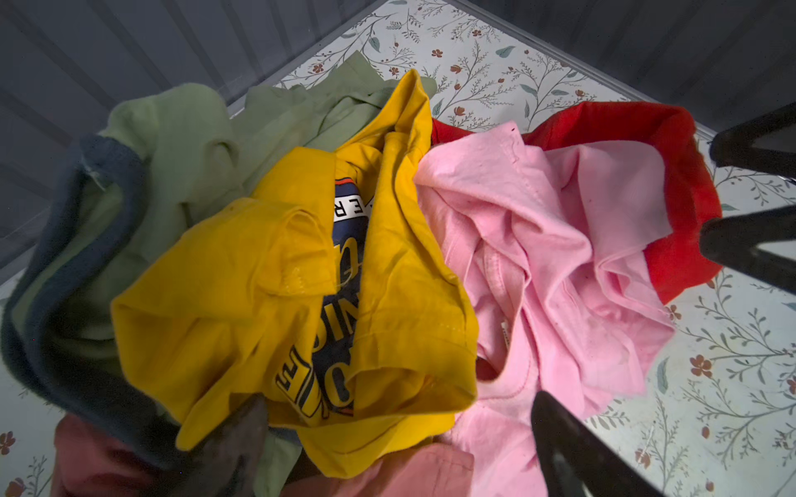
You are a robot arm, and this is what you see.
[request] After the wrist spins the camera 360 degrees about its viewing axis, where does the olive green garment at pixel (208, 156) appear, left or right? Return JSON.
[reply] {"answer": "left"}
[request] Suppose the picture is shown in a mirror. Does the cloth at pixel (236, 340) then appear on the left? Return JSON.
[reply] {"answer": "no"}
